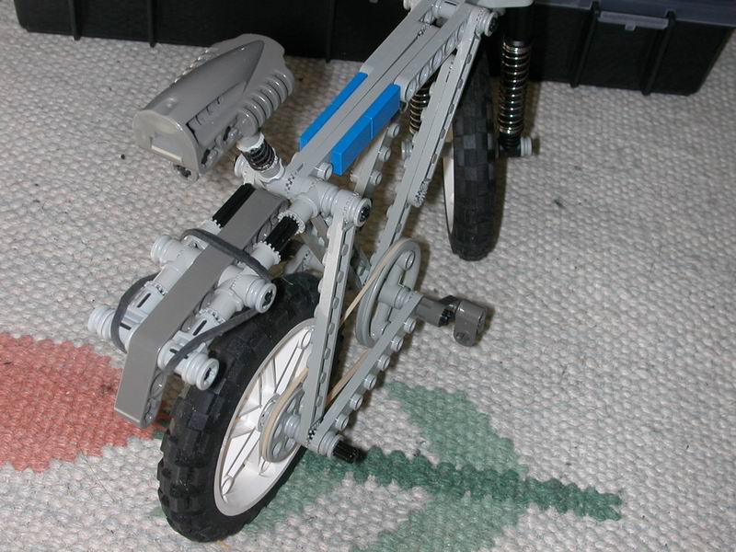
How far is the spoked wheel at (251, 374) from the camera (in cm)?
29.9
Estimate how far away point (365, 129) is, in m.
0.280
